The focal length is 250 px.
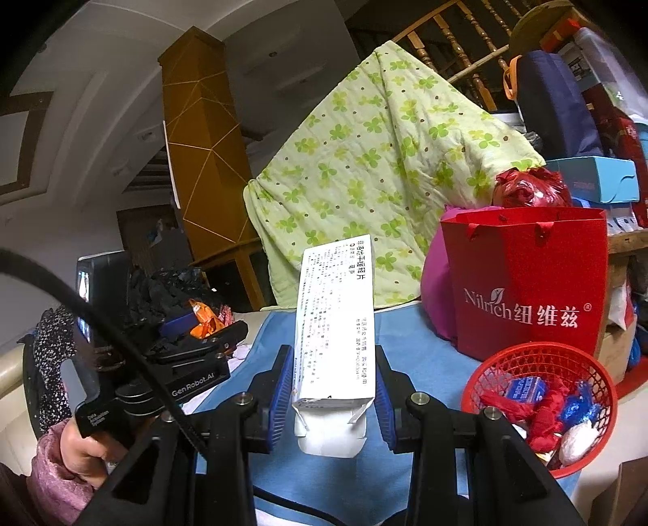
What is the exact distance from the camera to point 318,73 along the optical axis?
2.46 meters

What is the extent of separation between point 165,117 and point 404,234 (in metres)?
1.74

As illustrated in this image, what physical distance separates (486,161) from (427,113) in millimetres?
407

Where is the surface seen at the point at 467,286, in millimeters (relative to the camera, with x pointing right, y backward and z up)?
(276, -439, -3)

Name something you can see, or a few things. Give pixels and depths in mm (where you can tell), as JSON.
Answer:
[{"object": "red mesh basket", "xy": [539, 360]}, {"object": "white printed carton", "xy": [334, 324], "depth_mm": 111}]

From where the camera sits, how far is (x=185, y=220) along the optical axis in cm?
132.2

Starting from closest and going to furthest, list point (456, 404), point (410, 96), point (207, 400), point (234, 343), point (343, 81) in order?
point (234, 343) → point (456, 404) → point (207, 400) → point (410, 96) → point (343, 81)

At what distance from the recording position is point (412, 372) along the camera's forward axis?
1.782ft

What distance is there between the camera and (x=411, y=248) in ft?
3.70

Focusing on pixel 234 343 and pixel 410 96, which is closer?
pixel 234 343

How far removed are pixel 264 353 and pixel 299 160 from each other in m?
1.02

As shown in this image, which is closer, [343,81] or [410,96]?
[410,96]

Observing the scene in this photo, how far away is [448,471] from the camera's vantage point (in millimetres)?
44

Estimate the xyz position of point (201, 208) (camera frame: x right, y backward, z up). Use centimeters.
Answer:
(-73.9, -126.7, 44.8)

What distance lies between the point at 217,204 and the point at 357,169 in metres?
0.78

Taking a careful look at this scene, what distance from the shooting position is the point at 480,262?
37.2 centimetres

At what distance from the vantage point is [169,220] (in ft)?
12.86

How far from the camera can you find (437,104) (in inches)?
29.64
